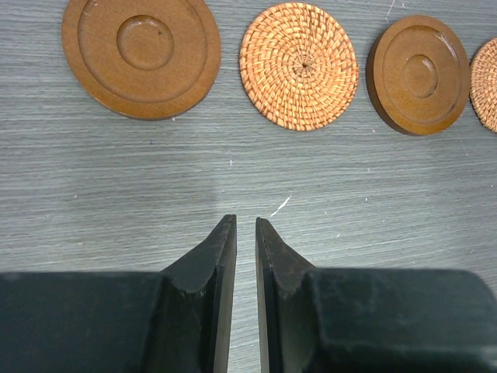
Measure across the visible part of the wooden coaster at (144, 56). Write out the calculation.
Physical span: about 10.6 cm
Edges: (67, 59), (220, 59)
Span in the image = 220 - 67 = 153 px
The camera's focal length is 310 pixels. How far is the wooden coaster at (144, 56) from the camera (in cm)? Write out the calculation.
Distance from the camera = focal length * physical span / span in the image = 310 * 10.6 / 153 = 21.5 cm
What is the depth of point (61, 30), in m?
0.205
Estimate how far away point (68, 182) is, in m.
0.217
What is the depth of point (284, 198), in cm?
25.8
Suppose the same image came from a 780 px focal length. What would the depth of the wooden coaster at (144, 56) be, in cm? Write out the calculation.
Distance from the camera = focal length * physical span / span in the image = 780 * 10.6 / 153 = 54.0 cm
